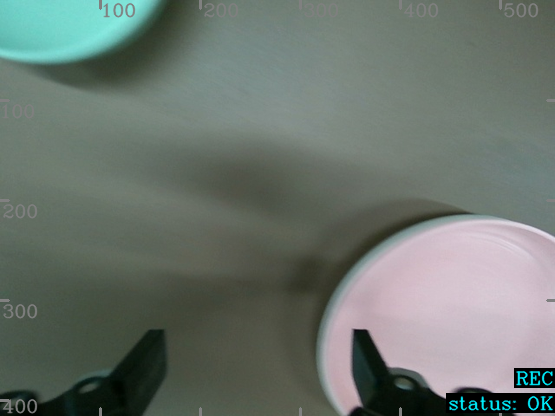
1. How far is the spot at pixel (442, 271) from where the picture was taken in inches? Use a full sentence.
In this image, the depth of the spot at pixel (442, 271) is roughly 9.5 inches.
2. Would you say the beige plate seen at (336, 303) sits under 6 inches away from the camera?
No
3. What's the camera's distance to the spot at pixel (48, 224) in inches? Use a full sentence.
From where the picture was taken, the spot at pixel (48, 224) is about 8.9 inches away.
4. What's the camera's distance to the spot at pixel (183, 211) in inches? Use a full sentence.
From where the picture was taken, the spot at pixel (183, 211) is about 9.1 inches away.
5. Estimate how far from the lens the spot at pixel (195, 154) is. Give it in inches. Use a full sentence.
Relative to the camera, the spot at pixel (195, 154) sits at a depth of 8.8 inches.
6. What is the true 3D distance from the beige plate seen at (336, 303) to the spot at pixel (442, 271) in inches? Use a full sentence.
The straight-line distance between the beige plate seen at (336, 303) and the spot at pixel (442, 271) is 3.3 inches.
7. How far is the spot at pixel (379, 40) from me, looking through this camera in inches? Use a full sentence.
The spot at pixel (379, 40) lies at roughly 8.4 inches from the camera.
